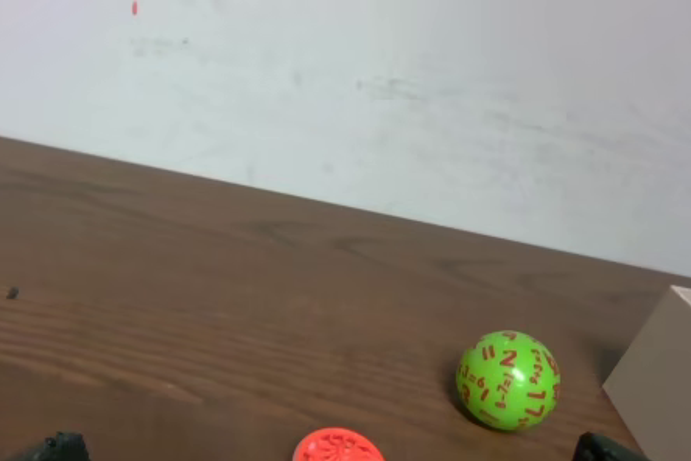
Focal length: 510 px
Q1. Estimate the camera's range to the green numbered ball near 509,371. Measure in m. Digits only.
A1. 0.316

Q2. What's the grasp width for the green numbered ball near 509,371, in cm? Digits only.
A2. 6.4

